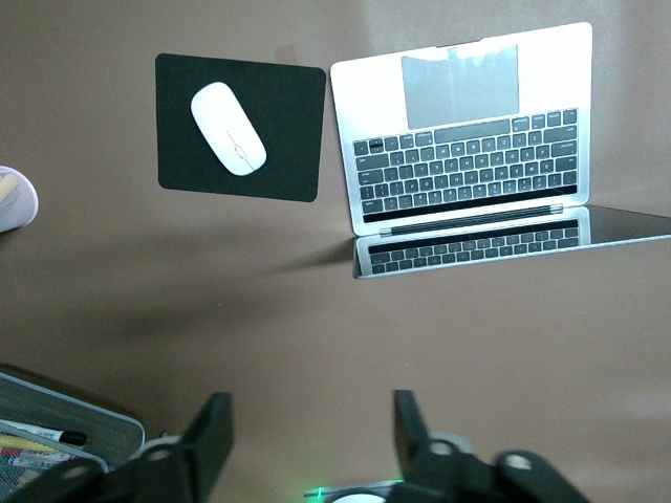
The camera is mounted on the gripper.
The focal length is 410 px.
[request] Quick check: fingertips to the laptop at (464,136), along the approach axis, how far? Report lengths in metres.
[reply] 0.347
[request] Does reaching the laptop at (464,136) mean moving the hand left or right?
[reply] right
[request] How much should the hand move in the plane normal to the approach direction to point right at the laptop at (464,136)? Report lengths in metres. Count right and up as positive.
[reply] 0.164, 0.178
